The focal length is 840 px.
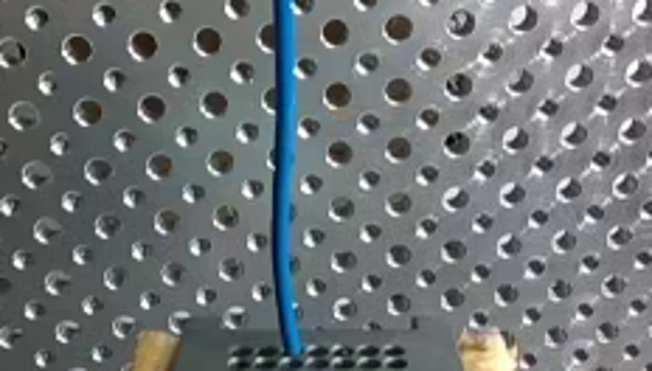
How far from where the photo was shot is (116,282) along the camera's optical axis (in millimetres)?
294

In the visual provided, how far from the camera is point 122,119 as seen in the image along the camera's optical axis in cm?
27.1

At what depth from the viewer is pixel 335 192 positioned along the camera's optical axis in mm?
288

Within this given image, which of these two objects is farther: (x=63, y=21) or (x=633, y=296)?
(x=633, y=296)

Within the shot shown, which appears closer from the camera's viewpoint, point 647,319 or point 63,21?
point 63,21

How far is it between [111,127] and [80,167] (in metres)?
0.017

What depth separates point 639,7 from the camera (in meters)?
0.280

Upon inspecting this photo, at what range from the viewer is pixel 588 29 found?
276mm

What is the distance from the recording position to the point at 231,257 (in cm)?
29.2

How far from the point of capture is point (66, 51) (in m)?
0.262

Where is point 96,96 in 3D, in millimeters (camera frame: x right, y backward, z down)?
(-72, -267, -28)

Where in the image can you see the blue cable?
(279,133)

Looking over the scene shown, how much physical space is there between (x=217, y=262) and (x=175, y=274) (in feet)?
0.053

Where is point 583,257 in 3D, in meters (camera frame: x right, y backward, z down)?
(0.093, -0.308, 0.026)

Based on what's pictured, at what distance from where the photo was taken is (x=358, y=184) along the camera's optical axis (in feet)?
0.944

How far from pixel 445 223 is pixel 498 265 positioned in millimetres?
27

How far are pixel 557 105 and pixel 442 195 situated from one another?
48 millimetres
